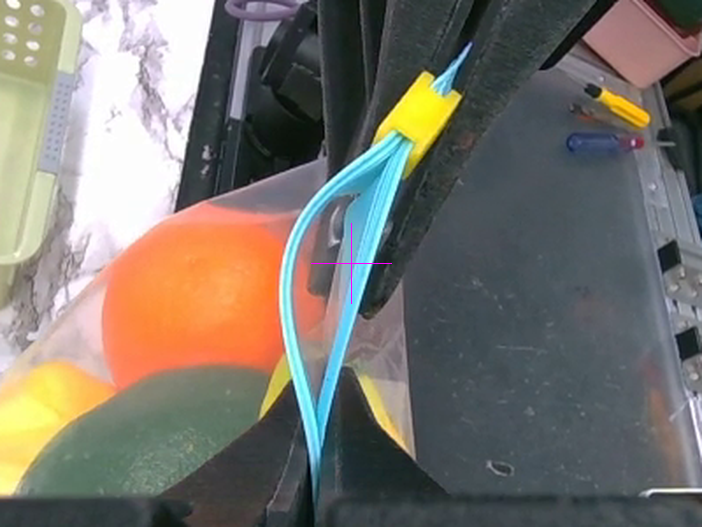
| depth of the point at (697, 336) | 28 in. |
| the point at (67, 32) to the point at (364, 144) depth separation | 13 in. |
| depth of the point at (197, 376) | 7 in. |
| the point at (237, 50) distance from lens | 25 in. |
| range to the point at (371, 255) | 5 in. |
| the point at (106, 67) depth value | 22 in. |
